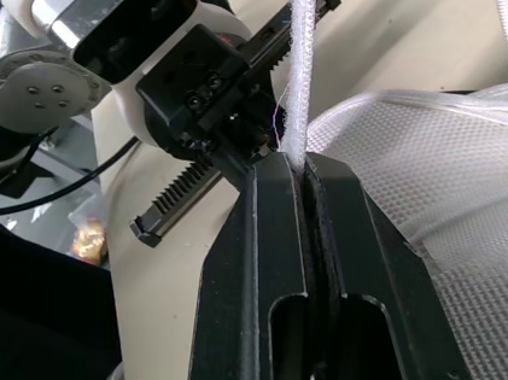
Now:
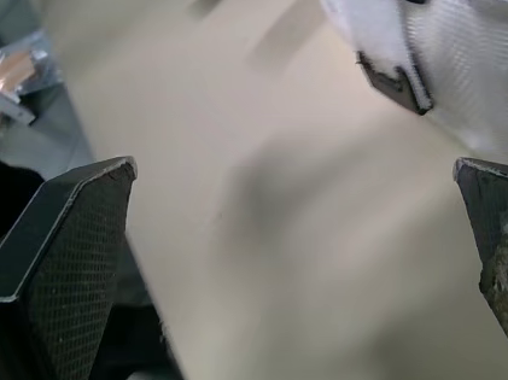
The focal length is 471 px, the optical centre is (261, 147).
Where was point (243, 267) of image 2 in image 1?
out of view
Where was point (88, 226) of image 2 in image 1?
on the gripper
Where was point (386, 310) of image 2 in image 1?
out of view
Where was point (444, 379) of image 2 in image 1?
out of view
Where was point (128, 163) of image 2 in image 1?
on the gripper
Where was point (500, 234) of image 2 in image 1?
on the gripper
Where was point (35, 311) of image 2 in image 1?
on the gripper
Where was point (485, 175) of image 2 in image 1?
on the gripper
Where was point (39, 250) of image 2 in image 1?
on the gripper
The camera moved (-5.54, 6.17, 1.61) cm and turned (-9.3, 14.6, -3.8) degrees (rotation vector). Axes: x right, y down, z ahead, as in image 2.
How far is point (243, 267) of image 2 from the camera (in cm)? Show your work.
Same point in image 1: out of view, so can't triangulate
Estimated depth ≈ 14.1 cm
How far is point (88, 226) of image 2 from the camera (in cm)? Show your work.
Same point in image 1: it moves with the camera, so can't triangulate
Estimated depth ≈ 7.7 cm
